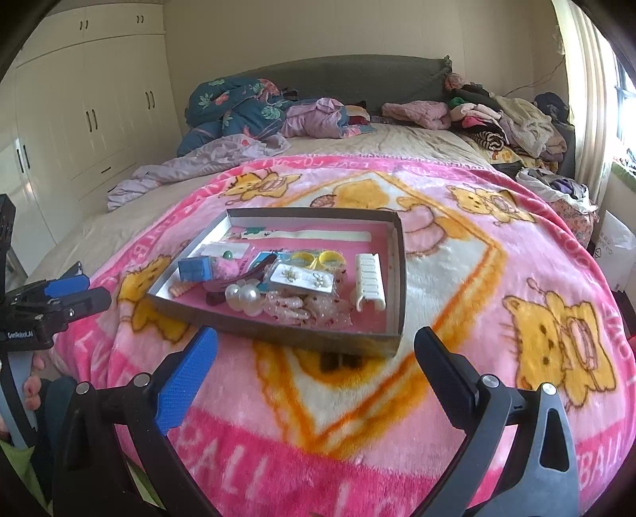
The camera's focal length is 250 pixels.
deeper of the pink cartoon blanket at (457, 278) and the rumpled blue floral quilt at (235, 107): the rumpled blue floral quilt
extra camera distance the blue box at (194, 269) compared to the white comb clip at (370, 280): 3.8 cm
sensor-to-spot at pixel (113, 229) distance: 61.9 cm
the shallow cardboard tray at (400, 278) distance from lens: 25.6 cm
